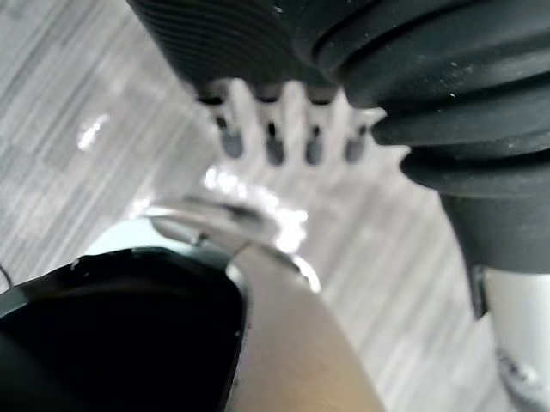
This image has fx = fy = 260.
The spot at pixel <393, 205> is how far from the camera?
It's roughly 61.3 cm from the lens.
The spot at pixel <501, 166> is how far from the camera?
It's roughly 7.2 cm from the lens.
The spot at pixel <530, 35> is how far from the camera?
It's roughly 4.7 cm from the lens.
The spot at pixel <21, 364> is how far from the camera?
It's roughly 15.6 cm from the lens.
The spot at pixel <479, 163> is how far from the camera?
It's roughly 7.8 cm from the lens.
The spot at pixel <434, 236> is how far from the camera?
It's roughly 63.2 cm from the lens.
